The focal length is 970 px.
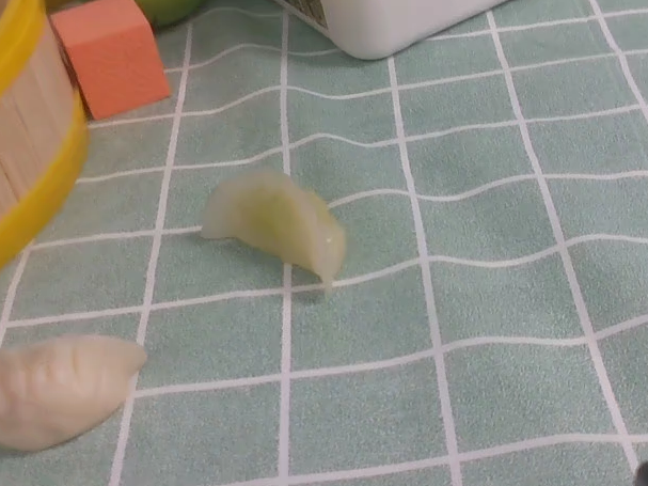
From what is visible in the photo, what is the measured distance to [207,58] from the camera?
1.514 ft

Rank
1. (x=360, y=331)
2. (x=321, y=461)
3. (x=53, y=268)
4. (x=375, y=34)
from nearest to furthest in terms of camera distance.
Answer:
(x=321, y=461)
(x=360, y=331)
(x=53, y=268)
(x=375, y=34)

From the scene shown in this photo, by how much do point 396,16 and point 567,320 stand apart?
179 mm

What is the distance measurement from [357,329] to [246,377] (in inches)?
1.53

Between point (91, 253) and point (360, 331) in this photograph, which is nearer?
point (360, 331)

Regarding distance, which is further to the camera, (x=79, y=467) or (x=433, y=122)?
(x=433, y=122)

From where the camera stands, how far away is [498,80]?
41.2 centimetres

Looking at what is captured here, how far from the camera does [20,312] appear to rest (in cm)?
34.6

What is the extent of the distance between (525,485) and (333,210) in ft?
0.45

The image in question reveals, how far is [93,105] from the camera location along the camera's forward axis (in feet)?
1.42

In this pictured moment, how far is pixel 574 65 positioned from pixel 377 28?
3.39 inches

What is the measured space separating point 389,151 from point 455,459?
15.1cm

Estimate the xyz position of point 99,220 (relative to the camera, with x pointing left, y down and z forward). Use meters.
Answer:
(0.085, -0.008, 0.379)

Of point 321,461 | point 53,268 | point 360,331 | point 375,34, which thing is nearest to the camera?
point 321,461

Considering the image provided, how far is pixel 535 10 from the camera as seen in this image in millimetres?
453

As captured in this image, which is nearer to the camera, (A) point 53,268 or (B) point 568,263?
(B) point 568,263

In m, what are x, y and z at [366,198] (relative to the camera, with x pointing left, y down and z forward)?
(-0.016, -0.017, 0.362)

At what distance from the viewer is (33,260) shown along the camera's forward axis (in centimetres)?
36.6

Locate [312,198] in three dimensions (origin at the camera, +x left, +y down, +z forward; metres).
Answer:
(0.004, -0.016, 0.343)

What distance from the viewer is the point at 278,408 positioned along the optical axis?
29.3cm

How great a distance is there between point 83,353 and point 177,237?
82 mm

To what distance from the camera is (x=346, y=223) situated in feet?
1.16

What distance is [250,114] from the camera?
41.9 cm
